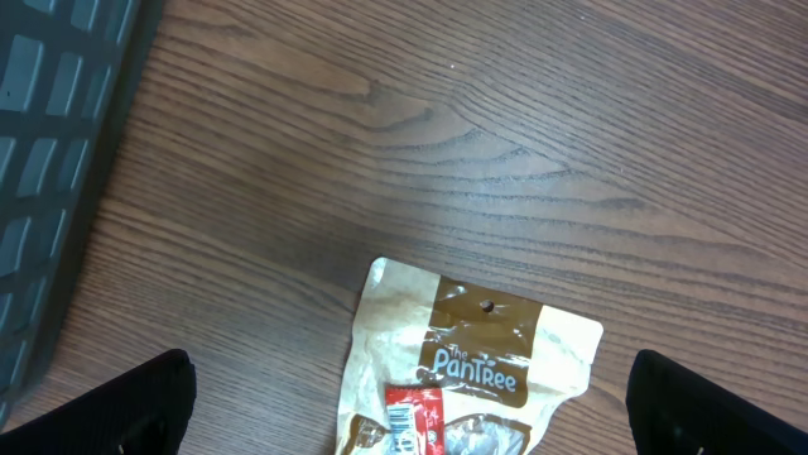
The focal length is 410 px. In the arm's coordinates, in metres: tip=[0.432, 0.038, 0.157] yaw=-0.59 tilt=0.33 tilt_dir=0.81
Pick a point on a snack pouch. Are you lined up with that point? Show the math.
Snack pouch: pixel (463, 346)
Where the gripper would land: (389, 249)
Error right in the picture ≈ 0.046 m
Error up in the picture ≈ -0.057 m
Picture right, in the arm's axes = (cos(yaw), sin(yaw)) = (cos(-0.59), sin(-0.59)) = (0.831, -0.556)
Picture up, in the arm's axes = (-sin(yaw), cos(yaw)) = (0.556, 0.831)
Move = error right · picture right + error up · picture up = 0.046 · (0.831, -0.556) + (-0.057) · (0.556, 0.831) = (0.007, -0.073) m
Target = tip + move = (0.432, 0.038) + (0.007, -0.073) = (0.439, -0.035) m
Length of the move = √(0.007² + (-0.073)²) = 0.073 m
Lined up (within 0.02 m)? 0.073 ≥ 0.02, so no
